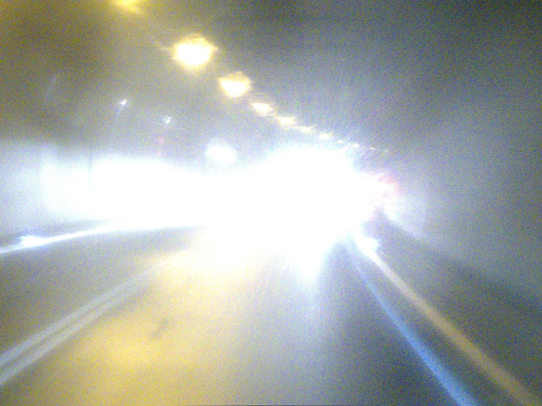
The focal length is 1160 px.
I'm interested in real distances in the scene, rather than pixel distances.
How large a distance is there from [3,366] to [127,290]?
6.64m

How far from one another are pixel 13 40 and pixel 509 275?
15552 millimetres

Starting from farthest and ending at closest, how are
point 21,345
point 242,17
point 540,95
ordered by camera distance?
point 242,17, point 540,95, point 21,345

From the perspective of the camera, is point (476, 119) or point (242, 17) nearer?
point (476, 119)

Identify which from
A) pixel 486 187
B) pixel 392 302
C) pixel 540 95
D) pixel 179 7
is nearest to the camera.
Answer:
pixel 540 95

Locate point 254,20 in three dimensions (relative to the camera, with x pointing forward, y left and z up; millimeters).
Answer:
(25568, 364, 4002)

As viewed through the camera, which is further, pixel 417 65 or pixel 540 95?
pixel 417 65

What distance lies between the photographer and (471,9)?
17.3 meters

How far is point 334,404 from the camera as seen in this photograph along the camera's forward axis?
819 centimetres

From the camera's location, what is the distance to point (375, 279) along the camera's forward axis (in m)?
18.3

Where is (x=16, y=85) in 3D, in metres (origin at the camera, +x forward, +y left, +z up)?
(28.79, 6.33, 2.91)

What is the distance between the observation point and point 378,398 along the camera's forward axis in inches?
325

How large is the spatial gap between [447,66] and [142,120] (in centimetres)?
2566

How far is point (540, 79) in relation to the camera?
13.7 m

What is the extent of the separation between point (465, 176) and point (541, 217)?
733 cm

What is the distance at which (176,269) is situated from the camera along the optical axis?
1997 centimetres

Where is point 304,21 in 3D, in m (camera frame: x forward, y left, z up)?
(25.36, -0.74, 3.95)

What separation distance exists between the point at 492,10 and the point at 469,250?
4312 mm

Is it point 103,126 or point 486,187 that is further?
point 103,126

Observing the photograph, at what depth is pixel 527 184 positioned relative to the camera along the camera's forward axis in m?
14.9

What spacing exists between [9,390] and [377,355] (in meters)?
3.32

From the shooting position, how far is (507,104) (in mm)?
16063

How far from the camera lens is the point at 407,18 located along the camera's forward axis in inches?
928
